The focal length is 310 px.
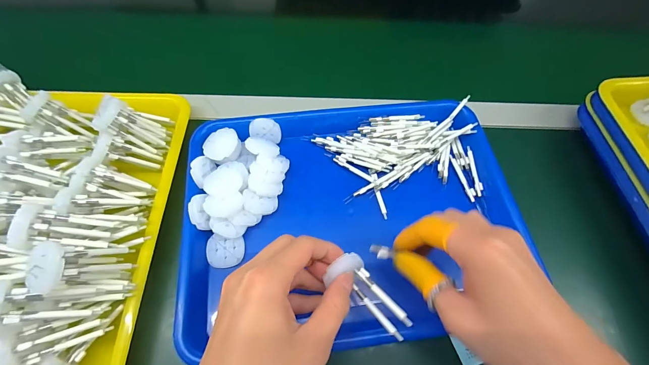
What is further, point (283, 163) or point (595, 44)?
point (595, 44)

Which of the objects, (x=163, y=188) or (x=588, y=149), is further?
(x=588, y=149)

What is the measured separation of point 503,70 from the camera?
1.983 m

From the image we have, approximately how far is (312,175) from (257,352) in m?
0.198

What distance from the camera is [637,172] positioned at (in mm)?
312

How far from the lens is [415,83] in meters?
0.849

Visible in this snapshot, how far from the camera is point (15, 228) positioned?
0.719ft

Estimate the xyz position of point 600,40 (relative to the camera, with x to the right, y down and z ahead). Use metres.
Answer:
(1.277, -0.658, 1.422)

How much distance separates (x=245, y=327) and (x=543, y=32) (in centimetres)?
211.7

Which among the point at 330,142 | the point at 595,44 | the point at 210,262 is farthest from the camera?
the point at 595,44

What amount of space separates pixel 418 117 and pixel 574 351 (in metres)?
0.264

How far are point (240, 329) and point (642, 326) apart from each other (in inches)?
15.70

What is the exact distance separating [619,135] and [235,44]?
2.472 ft

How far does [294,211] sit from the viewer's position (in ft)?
1.061

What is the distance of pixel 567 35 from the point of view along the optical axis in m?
1.555

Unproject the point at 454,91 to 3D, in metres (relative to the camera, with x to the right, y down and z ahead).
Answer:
(0.356, -0.249, 0.841)

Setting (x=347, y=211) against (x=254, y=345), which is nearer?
(x=254, y=345)

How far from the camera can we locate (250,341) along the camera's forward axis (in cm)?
17.6

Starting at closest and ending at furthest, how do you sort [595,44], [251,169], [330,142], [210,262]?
[210,262] < [251,169] < [330,142] < [595,44]

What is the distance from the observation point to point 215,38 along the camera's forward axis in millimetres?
733

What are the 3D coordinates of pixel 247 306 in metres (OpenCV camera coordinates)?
(-0.045, 0.073, 0.179)

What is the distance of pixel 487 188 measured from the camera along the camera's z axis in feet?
1.108

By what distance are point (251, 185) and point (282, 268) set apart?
13.6cm
